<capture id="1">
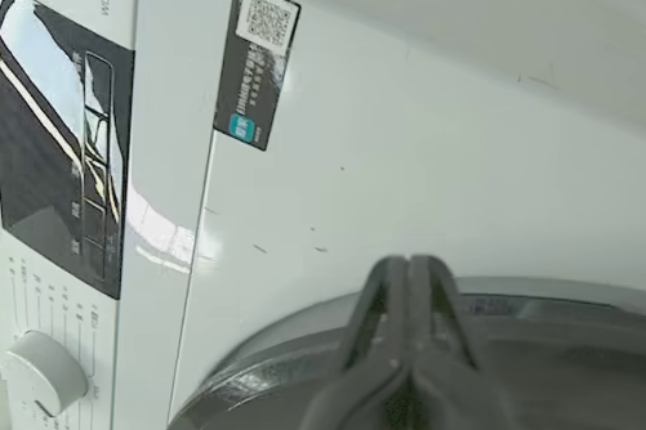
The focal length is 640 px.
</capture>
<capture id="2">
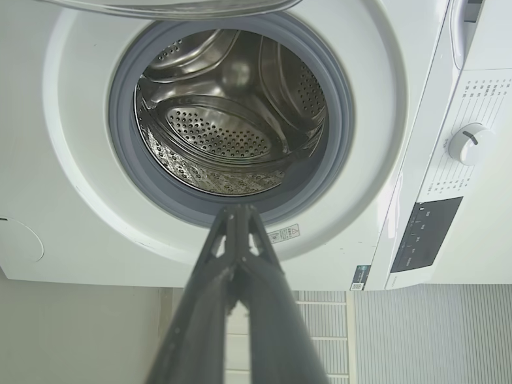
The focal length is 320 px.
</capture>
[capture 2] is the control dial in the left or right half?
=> Right.
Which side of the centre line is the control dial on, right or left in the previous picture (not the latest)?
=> Left.
